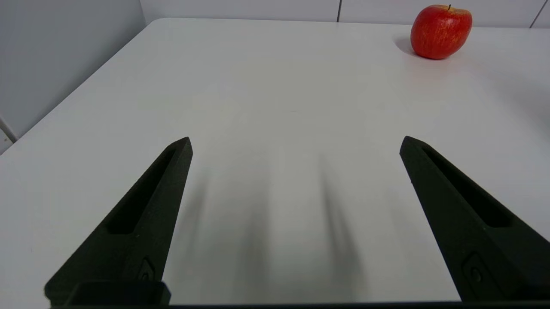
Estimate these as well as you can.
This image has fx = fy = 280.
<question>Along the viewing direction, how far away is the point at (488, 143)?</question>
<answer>about 284 mm</answer>
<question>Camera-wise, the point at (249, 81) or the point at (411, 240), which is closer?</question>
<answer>the point at (411, 240)</answer>
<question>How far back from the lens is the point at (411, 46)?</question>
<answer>about 484 mm</answer>
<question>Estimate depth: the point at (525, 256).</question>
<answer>about 66 mm</answer>
